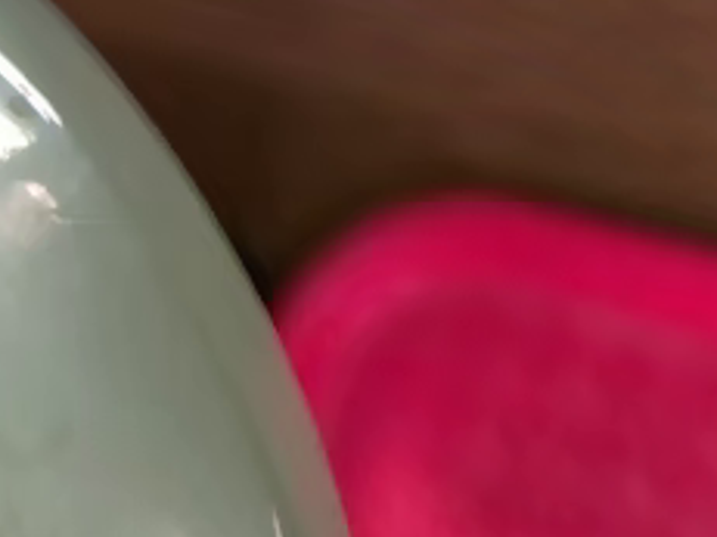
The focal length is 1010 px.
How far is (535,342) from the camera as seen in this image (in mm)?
237

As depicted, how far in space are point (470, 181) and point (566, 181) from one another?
0.93 inches

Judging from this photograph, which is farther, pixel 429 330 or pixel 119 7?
pixel 119 7

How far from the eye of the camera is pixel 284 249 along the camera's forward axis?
0.871 feet

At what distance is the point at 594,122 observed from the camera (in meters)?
0.244

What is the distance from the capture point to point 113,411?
0.313 feet

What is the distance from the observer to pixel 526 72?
0.252m

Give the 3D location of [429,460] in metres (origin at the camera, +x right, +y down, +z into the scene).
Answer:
(0.017, 0.046, 0.238)

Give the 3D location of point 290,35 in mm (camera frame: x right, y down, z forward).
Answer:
(-18, -62, 277)

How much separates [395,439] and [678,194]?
0.088 metres

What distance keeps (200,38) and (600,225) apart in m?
0.127

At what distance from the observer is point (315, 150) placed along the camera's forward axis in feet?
0.879

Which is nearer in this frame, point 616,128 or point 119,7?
point 616,128

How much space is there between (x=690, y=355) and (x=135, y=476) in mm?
159

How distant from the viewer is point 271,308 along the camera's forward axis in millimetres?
262

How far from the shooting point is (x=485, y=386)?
0.238 m

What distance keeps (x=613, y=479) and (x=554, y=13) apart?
114 millimetres

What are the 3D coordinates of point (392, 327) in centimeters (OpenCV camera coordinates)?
(0.9, 1.5, 24.8)

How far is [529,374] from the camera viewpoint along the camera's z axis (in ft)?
0.773

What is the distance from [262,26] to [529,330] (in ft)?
0.368
